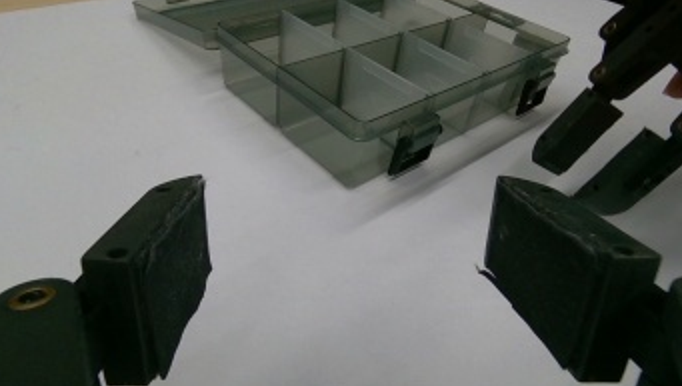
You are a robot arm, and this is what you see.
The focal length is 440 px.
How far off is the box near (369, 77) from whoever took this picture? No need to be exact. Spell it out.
twenty-four centimetres

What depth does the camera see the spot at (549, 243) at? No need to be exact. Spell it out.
nine centimetres

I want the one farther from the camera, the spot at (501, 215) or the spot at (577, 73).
the spot at (577, 73)

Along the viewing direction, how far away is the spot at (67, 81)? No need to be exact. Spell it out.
twenty-seven centimetres

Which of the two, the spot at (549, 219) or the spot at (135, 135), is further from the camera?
the spot at (135, 135)

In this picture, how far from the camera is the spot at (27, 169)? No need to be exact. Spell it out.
twenty-one centimetres

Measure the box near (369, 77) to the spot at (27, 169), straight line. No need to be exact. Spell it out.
eighteen centimetres

